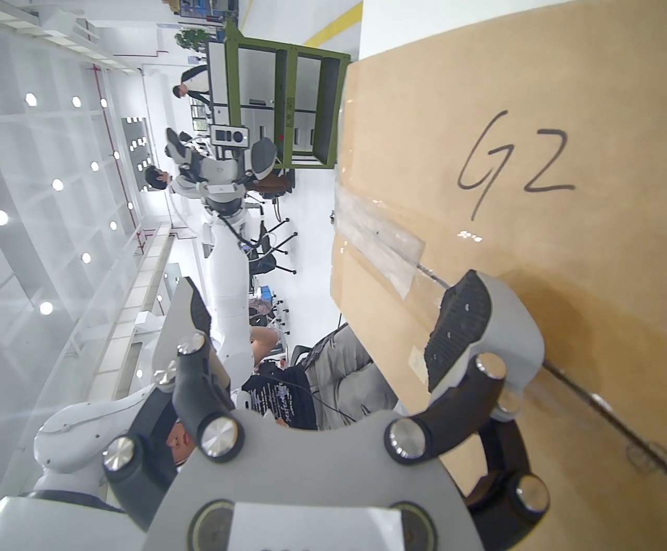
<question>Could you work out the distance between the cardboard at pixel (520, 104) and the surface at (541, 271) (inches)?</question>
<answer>2.5 in</answer>
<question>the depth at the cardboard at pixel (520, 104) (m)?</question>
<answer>0.087 m</answer>
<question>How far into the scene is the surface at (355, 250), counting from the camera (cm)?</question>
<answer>23.6 cm</answer>
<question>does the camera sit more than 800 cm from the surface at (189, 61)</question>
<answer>No</answer>
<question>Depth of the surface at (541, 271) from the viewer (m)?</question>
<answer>0.090 m</answer>
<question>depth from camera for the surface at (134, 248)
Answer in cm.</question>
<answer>567.8 cm</answer>
